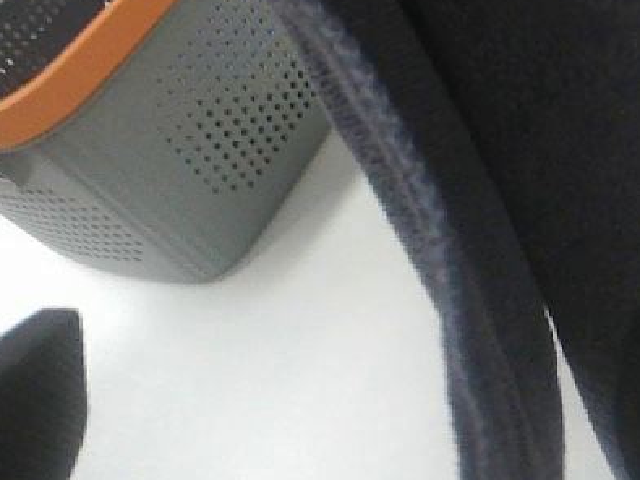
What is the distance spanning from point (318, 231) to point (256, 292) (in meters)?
0.06

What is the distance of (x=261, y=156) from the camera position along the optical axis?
1.808 feet

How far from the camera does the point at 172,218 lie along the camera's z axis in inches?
20.31

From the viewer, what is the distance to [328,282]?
509 millimetres

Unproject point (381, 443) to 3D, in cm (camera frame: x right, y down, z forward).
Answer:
(3.1, 10.2, 42.2)

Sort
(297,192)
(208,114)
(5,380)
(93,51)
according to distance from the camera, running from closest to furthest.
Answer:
(5,380) → (93,51) → (208,114) → (297,192)

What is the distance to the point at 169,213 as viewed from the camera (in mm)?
512

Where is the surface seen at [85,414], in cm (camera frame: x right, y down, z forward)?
(-3.5, 2.5, 12.5)

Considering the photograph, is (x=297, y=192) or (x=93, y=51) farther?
(x=297, y=192)

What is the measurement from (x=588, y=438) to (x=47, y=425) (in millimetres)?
307

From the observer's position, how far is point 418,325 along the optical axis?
17.85 inches

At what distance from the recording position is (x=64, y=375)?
0.12m

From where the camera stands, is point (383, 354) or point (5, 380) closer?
point (5, 380)

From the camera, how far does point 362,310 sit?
481mm

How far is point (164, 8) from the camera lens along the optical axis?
44.9cm

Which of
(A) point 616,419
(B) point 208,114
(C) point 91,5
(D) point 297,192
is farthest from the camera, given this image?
(C) point 91,5

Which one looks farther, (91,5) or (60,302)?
(91,5)

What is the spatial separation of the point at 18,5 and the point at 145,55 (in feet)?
0.99

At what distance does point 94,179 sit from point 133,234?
0.06m

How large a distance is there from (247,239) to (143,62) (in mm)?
155

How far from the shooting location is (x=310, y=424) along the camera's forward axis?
453mm

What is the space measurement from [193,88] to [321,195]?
12.4 cm

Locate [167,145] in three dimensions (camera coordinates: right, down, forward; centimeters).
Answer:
(-9.1, -5.7, 48.7)
